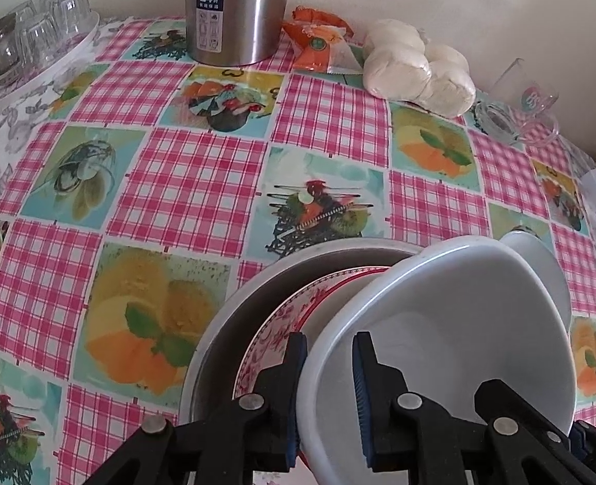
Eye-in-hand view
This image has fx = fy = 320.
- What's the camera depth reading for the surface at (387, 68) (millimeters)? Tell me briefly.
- Depth: 312 mm.
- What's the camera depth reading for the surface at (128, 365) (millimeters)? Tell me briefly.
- Depth: 197 mm.
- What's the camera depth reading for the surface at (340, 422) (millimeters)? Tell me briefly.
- Depth: 119 mm.
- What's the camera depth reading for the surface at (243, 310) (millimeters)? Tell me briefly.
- Depth: 171 mm.
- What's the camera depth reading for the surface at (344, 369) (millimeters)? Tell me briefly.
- Depth: 129 mm.
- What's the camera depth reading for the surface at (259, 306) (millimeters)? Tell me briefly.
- Depth: 175 mm.
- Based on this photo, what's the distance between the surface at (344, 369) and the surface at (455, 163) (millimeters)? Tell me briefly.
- Best guess: 298 mm.
